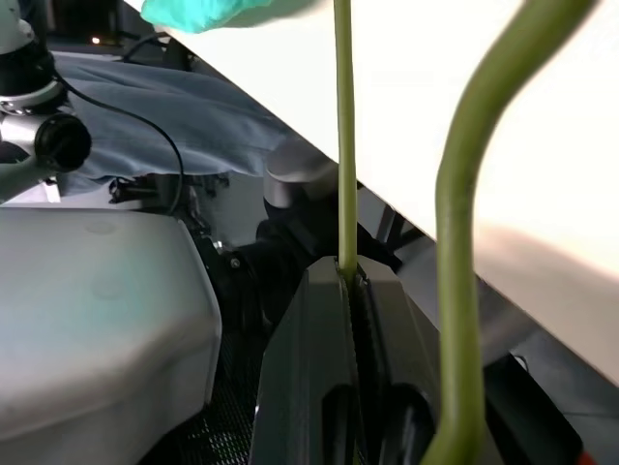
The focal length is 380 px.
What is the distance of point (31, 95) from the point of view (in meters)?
0.395

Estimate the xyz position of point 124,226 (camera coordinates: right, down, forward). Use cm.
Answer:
(-12.4, -0.4, 26.0)

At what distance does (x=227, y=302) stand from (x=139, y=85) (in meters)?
0.850

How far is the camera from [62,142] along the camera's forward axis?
42.5 centimetres

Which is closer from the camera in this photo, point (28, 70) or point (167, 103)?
point (28, 70)

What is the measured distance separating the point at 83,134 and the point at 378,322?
1.603 feet

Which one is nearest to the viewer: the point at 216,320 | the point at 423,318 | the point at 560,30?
the point at 560,30

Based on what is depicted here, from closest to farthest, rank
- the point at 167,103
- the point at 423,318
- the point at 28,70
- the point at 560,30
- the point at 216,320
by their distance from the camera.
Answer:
the point at 560,30, the point at 423,318, the point at 216,320, the point at 28,70, the point at 167,103

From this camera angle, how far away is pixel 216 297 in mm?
242

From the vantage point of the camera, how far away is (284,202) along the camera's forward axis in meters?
0.408

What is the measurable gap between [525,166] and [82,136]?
0.486 meters

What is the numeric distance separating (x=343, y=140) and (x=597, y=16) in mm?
59

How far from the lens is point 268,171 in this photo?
418 mm

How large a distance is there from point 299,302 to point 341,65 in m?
0.049

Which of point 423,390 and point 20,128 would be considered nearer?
point 423,390

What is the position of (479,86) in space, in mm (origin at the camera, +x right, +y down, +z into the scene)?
(24, -20, 52)

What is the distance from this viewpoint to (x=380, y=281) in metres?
0.078

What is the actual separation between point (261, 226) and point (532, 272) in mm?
292

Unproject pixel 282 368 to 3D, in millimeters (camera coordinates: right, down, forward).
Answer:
(-4, 22, 63)

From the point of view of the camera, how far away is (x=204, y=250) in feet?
0.902

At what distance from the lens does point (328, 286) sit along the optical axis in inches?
2.99

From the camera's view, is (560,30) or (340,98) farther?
(340,98)

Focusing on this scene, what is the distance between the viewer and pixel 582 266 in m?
0.091
